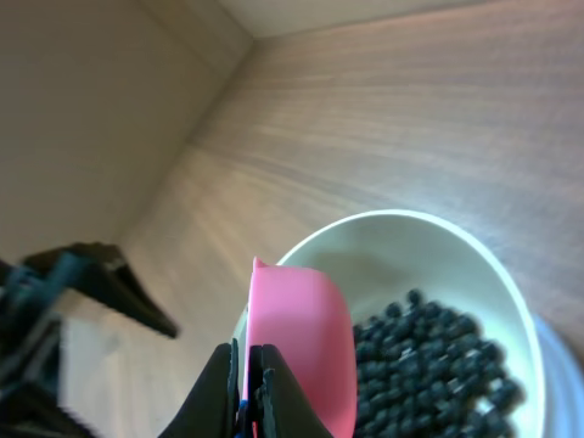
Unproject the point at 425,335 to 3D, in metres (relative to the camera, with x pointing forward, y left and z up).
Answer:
(0.225, -0.072, -0.064)

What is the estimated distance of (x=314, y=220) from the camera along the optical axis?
42.3 centimetres

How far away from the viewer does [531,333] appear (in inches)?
5.69

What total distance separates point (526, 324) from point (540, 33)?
298mm

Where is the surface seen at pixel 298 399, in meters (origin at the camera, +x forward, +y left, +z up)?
(0.066, -0.001, -0.030)

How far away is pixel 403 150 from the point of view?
0.38 meters

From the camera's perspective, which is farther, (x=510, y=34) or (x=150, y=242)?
(x=150, y=242)

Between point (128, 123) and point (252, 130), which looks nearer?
point (252, 130)

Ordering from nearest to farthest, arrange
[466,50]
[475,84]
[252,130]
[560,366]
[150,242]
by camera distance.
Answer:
[560,366] < [475,84] < [466,50] < [252,130] < [150,242]

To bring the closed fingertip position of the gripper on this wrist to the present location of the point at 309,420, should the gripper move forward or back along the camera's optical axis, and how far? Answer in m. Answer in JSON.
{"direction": "back", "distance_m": 0.034}

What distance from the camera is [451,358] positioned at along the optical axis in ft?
0.69

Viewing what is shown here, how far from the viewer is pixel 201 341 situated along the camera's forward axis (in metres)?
0.46

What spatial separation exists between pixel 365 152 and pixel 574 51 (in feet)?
0.59

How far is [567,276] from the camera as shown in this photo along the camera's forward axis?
242 mm

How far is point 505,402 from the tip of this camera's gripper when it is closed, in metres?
0.16

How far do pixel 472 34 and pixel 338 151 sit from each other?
0.17 m

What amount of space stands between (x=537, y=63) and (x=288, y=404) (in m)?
0.36

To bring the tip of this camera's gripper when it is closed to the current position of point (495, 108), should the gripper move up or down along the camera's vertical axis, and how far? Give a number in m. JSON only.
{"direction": "up", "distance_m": 0.123}

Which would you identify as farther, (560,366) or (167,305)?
(167,305)

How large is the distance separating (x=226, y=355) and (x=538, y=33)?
0.38m

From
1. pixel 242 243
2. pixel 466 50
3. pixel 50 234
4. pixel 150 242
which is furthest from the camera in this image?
pixel 50 234

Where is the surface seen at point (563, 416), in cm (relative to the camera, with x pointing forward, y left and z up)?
(18.7, -11.9, -8.7)

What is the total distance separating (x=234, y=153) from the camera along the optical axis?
650mm

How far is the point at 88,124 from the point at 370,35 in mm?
566

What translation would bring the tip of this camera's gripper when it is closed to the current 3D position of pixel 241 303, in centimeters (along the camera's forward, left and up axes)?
(34.4, 4.7, -6.0)

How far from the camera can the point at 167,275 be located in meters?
0.60

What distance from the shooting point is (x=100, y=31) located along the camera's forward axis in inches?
28.49
